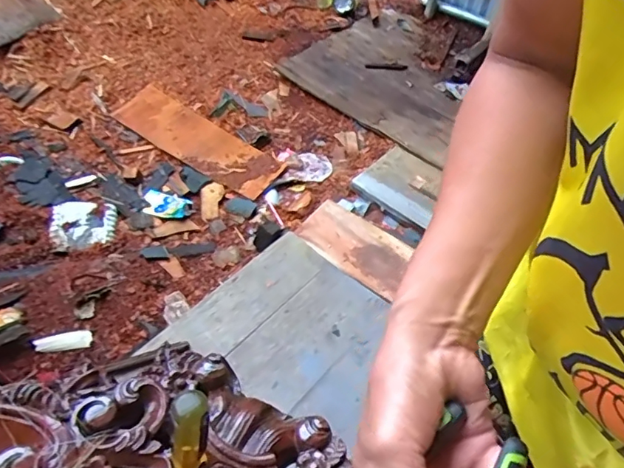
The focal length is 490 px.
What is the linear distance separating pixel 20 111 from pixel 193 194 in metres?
0.712

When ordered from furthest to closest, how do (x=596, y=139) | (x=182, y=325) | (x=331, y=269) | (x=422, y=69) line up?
(x=422, y=69)
(x=331, y=269)
(x=182, y=325)
(x=596, y=139)

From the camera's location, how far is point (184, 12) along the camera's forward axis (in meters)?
2.142

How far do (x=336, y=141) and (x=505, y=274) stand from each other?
1538mm

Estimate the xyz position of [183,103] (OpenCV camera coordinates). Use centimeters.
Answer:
(-48.8, -49.5, 187.9)

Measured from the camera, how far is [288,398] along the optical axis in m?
1.132

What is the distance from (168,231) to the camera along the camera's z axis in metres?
1.502

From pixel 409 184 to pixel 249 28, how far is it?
1112 mm

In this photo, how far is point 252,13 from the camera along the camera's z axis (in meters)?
2.269

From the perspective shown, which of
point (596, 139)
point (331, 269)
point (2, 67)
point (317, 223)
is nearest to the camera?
point (596, 139)

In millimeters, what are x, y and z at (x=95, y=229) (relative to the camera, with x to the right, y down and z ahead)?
(-628, -14, 1437)

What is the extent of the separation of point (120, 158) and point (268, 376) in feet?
3.189

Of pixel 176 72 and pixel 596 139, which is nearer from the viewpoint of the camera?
pixel 596 139

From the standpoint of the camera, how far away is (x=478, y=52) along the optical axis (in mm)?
2194

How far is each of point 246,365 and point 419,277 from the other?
0.943m

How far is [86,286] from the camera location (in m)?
1.316

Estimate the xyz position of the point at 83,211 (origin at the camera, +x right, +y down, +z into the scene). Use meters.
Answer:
(-0.695, -0.068, 1.502)

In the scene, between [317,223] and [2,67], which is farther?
[2,67]

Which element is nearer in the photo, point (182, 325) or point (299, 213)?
point (182, 325)

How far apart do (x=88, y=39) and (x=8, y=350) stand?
1.367 metres

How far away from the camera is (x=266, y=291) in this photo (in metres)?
1.324

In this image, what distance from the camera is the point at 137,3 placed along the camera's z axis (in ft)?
6.941

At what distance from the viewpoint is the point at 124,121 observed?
178.9cm
